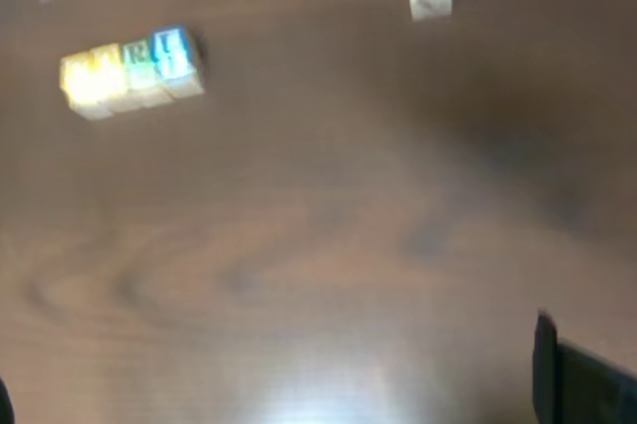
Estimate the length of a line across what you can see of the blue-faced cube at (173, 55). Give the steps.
Physical size ≈ 5.7 cm
Edge pixels: (167, 30), (184, 97)
Size in pixels = √((184 - 167)² + (97 - 30)²) = 69 px
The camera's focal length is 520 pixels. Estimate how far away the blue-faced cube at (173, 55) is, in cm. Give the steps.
Distance from the camera = focal length × physical size / size in pixels = 520 × 5.7 / 69 = 43.0 cm
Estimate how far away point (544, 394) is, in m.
0.09
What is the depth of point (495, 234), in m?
0.35
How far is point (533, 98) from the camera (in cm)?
36.8
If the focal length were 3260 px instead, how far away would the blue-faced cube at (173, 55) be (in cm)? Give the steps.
Distance from the camera = focal length × physical size / size in pixels = 3260 × 5.7 / 69 = 269.3 cm
